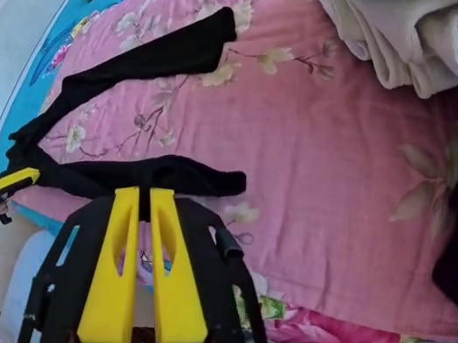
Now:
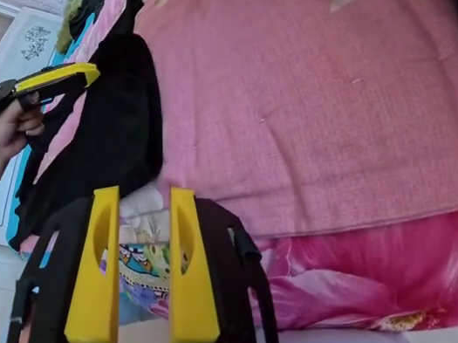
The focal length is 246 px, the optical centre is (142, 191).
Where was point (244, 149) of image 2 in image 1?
[308, 265]
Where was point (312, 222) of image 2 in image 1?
[324, 314]
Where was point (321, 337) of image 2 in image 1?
out of view
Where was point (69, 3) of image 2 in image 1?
out of view
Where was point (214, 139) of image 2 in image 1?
[292, 247]
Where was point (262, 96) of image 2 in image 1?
[330, 242]
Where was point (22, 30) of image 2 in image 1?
out of view
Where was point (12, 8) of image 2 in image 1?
out of view
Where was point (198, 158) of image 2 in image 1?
[277, 252]
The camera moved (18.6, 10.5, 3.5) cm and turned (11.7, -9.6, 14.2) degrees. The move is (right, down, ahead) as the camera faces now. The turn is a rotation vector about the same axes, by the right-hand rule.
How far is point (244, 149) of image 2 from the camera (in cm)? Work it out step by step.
In image 1: (308, 265)
Lens distortion: too large to triangulate
Depth ≈ 15.8 cm
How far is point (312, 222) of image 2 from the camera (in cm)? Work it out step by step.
In image 1: (324, 314)
Lens distortion: too large to triangulate
Depth ≈ 12.0 cm
